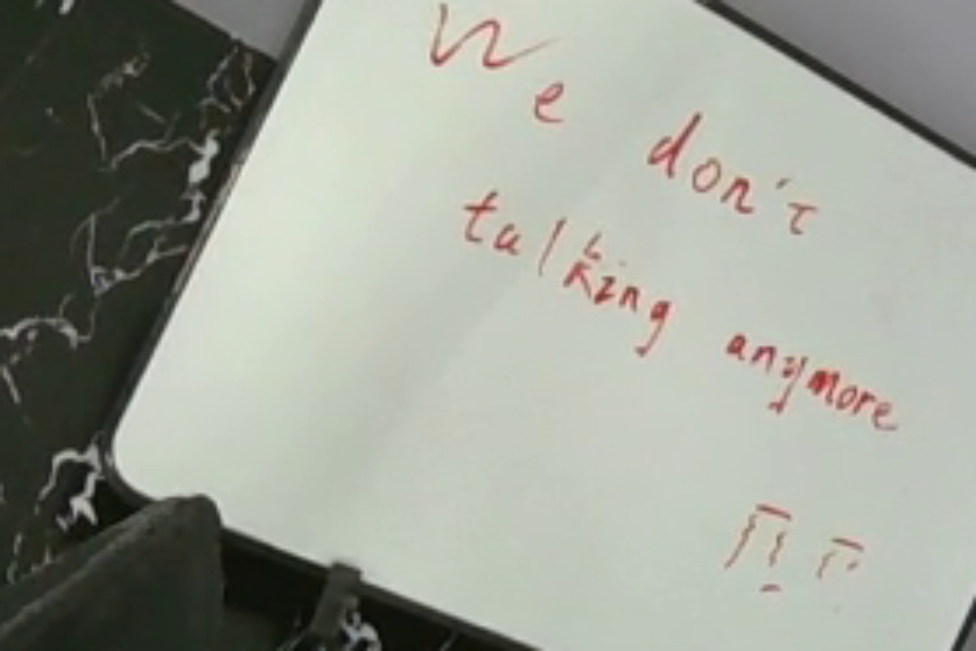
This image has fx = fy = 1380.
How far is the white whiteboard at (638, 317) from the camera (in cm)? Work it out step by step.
Physical size ≈ 29.1 cm
Opposite edges: (493, 632), (767, 38)
Apparent size = √((767 − 493)² + (632 − 38)²) = 654 px
Depth = focal length × physical size ÷ apparent size = 1380 × 29.1 ÷ 654 = 61.4 cm
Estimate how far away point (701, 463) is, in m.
0.630
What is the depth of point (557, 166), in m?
0.591
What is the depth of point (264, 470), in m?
0.564
